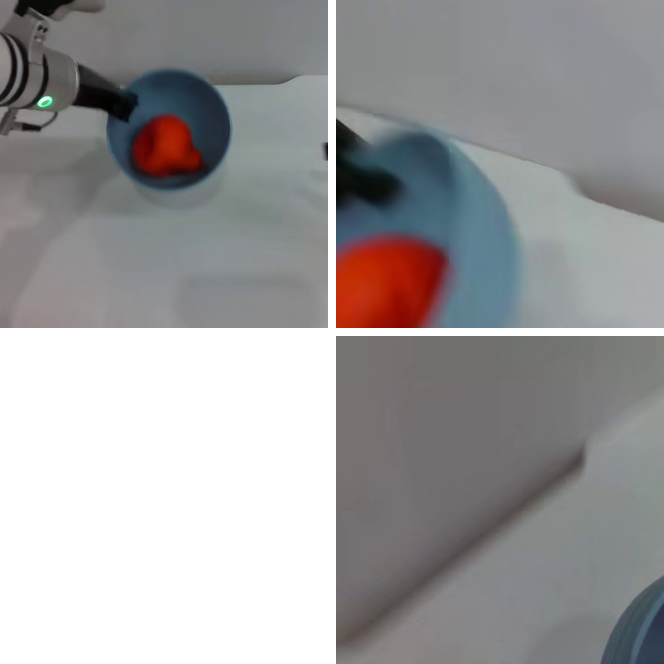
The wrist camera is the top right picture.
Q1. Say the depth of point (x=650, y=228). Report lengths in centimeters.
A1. 56.2 centimeters

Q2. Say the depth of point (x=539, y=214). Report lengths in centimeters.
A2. 60.3 centimeters

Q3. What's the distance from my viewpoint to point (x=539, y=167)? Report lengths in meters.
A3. 0.673 meters

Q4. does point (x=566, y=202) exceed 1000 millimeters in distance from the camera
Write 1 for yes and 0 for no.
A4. 0

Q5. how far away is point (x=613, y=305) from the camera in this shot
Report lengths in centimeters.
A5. 49.4 centimeters

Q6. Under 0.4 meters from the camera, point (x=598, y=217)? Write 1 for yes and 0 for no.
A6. 0

